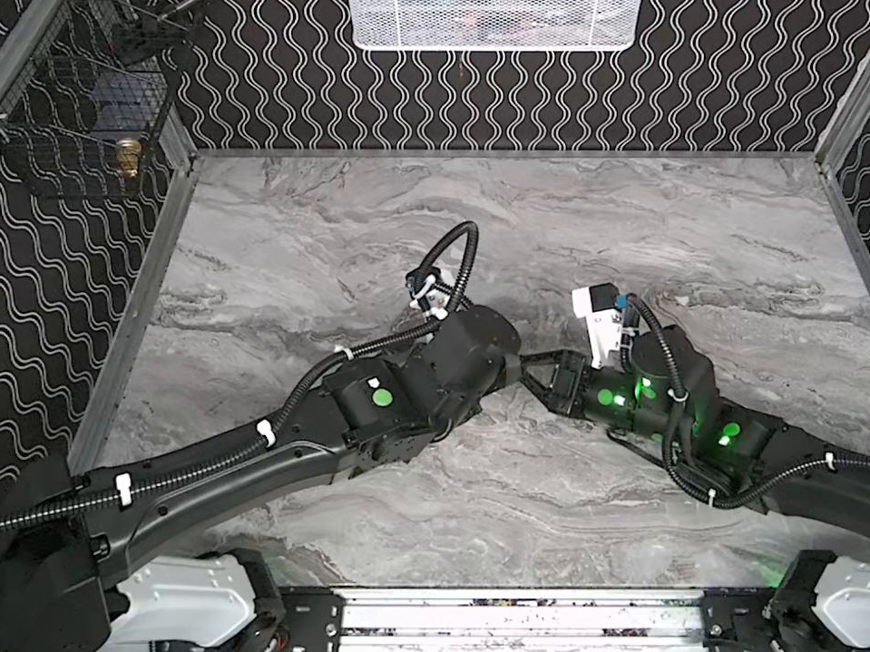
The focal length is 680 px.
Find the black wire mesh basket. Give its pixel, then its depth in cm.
(83, 111), 94.8 cm
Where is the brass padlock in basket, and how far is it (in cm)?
(128, 149), 82.1 cm
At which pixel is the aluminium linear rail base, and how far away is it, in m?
(435, 634), 0.770 m
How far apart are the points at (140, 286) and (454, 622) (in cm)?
71.2
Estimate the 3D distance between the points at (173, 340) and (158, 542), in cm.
52.3
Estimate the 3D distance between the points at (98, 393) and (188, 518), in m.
0.657
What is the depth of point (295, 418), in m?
0.505
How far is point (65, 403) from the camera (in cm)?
92.0
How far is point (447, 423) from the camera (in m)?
0.587
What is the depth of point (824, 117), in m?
1.203
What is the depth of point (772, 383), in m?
0.950
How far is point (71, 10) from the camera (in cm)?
85.7
